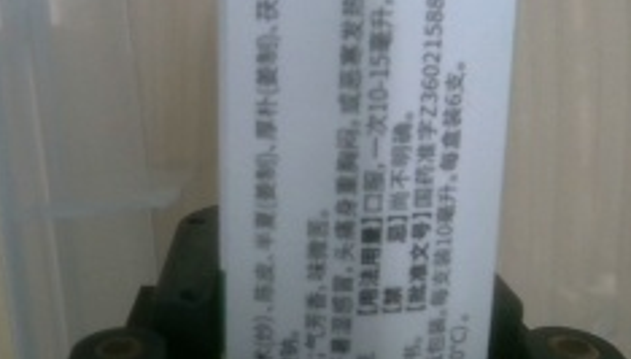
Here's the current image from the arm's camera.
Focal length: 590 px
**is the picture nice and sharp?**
no, it's a bit blurry and soft all over.

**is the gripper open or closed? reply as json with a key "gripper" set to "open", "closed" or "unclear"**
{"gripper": "unclear"}

**Order pixel <497, 60> and pixel <597, 139> by distance to the camera: which is closest? Tell me briefly.**
It looks like pixel <497, 60> is nearer.

**how far away is the printed carton located at <365, 198> from the camera in this shot
Give it in cm. Tell me briefly.**
Around 6.7 cm.

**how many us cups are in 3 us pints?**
there are 6 us cups in 3 us pints.

**Between pixel <373, 63> and pixel <68, 82>, how much farther out is the latter in cm? Tell me briefly.**
10.7 cm.

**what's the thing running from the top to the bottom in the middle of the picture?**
a white box with chinese text

**For the log: distance between pixel <597, 139> and the printed carton located at <365, 198> in cm? Tell me briefly.**
Roughly 16.2 cm in a straight line.

